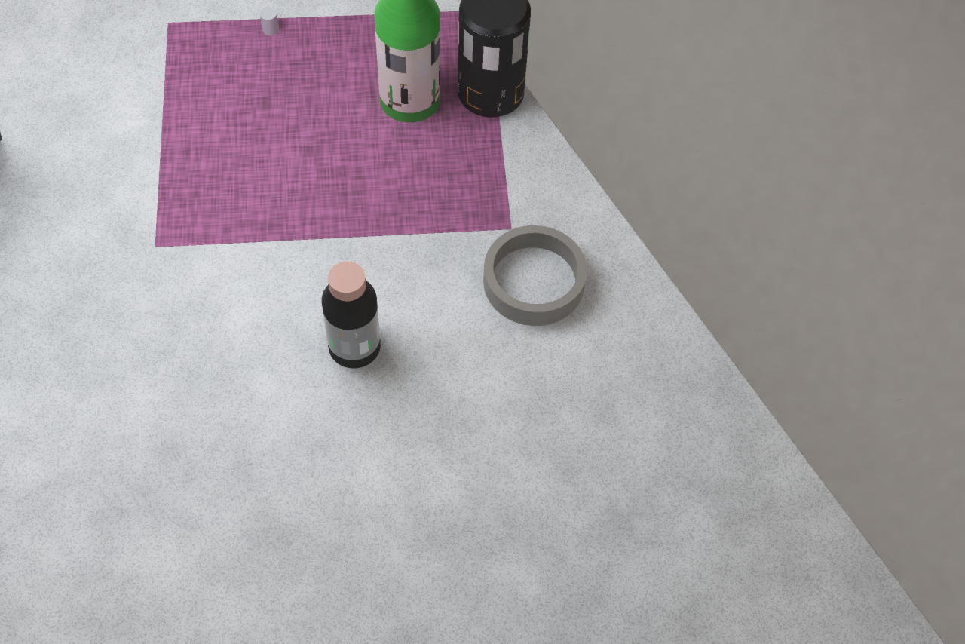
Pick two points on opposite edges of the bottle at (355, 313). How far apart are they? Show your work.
Actual size ~ 4.4 cm
Edge pixels: (324, 318), (377, 311)
Size in the image = sqrt((377 - 324)**2 + (318 - 311)**2) = 53 px
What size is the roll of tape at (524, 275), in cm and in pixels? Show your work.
Actual size ~ 9.2 cm
Edge pixels: (483, 275), (586, 275)
Size in the image = 586 - 483 = 103 px
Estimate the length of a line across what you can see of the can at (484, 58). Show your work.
Actual size ~ 6.4 cm
Edge pixels: (459, 58), (526, 59)
Size in the image = sqrt((526 - 459)**2 + (59 - 58)**2) = 67 px
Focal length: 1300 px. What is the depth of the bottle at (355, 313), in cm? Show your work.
Depth = focal length * actual size / size in the image = 1300 * 4.4 / 53 = 107.9 cm
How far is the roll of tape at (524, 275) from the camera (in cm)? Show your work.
Depth = focal length * actual size / size in the image = 1300 * 9.2 / 103 = 116.1 cm
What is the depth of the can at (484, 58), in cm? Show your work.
Depth = focal length * actual size / size in the image = 1300 * 6.4 / 67 = 124.2 cm
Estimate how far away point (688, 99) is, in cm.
212.3
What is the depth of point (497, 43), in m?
1.188
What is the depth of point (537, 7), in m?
2.219
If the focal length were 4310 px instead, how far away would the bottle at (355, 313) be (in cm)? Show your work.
Depth = focal length * actual size / size in the image = 4310 * 4.4 / 53 = 357.8 cm
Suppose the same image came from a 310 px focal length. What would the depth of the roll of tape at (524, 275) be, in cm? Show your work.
Depth = focal length * actual size / size in the image = 310 * 9.2 / 103 = 27.7 cm
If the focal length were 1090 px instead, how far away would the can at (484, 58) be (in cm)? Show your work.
Depth = focal length * actual size / size in the image = 1090 * 6.4 / 67 = 104.1 cm
